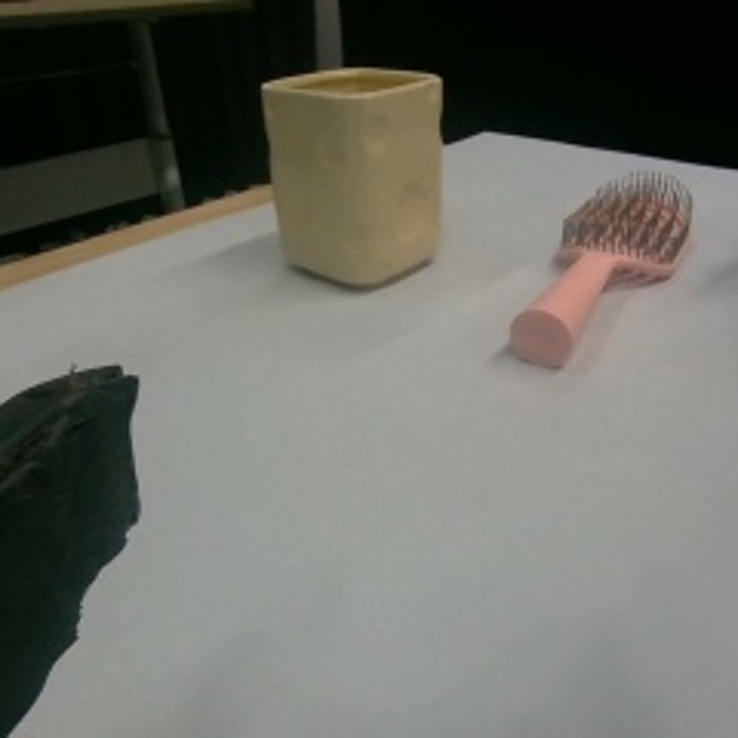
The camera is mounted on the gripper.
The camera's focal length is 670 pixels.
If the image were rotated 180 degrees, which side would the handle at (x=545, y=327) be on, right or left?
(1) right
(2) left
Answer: (2) left
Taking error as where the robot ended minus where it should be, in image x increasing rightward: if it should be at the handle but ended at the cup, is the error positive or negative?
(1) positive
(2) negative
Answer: (2) negative
